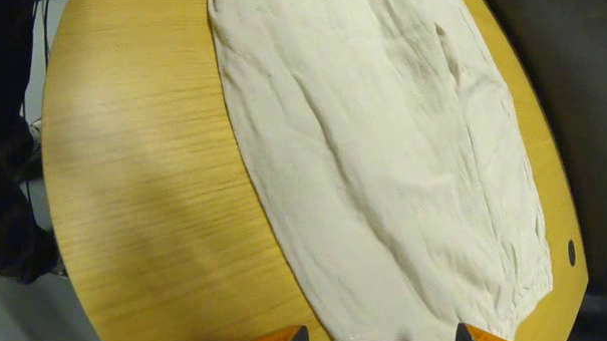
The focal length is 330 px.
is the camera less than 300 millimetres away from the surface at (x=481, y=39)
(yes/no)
no

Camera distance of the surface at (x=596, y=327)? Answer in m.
It's roughly 0.461 metres from the lens.

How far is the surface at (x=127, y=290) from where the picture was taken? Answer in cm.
I'd estimate 10.2 centimetres.

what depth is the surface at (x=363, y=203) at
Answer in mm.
About 170 millimetres from the camera.

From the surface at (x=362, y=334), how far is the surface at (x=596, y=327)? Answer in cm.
It comes to 84.6 centimetres.

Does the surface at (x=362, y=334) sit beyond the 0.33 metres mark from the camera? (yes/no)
no

